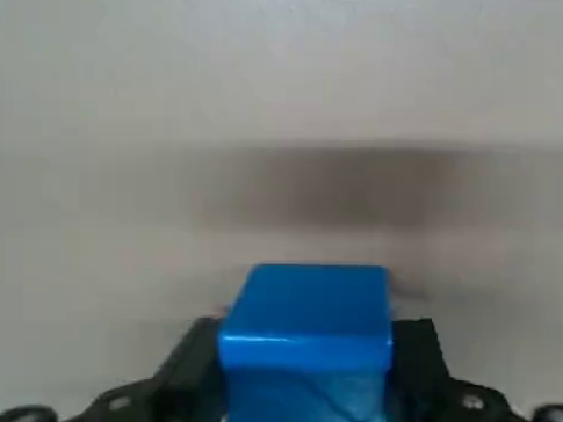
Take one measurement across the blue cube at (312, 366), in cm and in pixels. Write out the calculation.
Physical size ≈ 4.5 cm
Endpoints: (222, 366), (389, 366)
Size in the image = 389 - 222 = 167 px
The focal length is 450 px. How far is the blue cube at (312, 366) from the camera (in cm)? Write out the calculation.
Depth = focal length × physical size / size in the image = 450 × 4.5 / 167 = 12.1 cm
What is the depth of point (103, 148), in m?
0.16
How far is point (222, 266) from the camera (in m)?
0.17
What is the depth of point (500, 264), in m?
0.17
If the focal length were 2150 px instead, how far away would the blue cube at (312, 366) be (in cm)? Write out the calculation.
Depth = focal length × physical size / size in the image = 2150 × 4.5 / 167 = 57.9 cm
